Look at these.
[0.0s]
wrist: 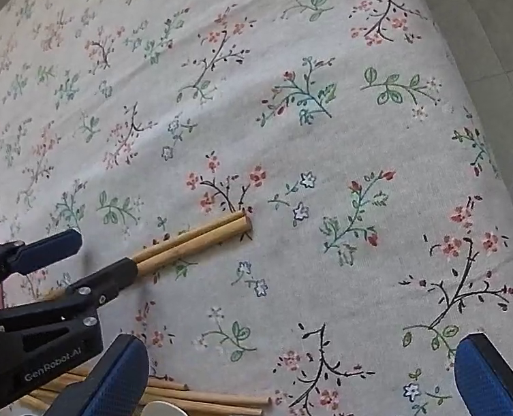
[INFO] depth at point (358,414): 19.2 centimetres
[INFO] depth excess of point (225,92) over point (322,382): 6.4 centimetres
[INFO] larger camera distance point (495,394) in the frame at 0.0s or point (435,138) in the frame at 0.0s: point (435,138) in the frame at 0.0s
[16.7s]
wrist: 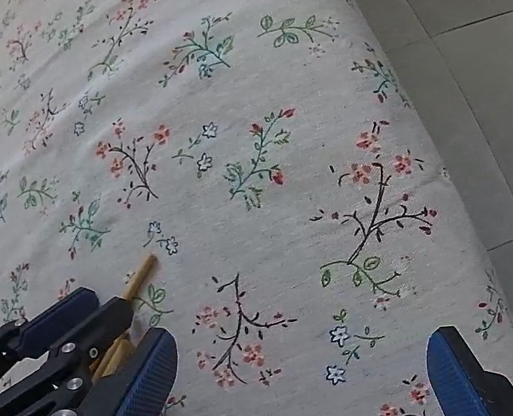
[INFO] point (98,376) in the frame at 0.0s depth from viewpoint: 9.3 centimetres
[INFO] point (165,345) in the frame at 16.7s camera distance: 10.8 centimetres
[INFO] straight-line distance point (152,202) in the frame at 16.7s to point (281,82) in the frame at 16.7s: 9.6 centimetres
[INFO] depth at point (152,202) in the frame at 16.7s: 23.0 centimetres
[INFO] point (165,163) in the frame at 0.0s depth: 27.7 centimetres
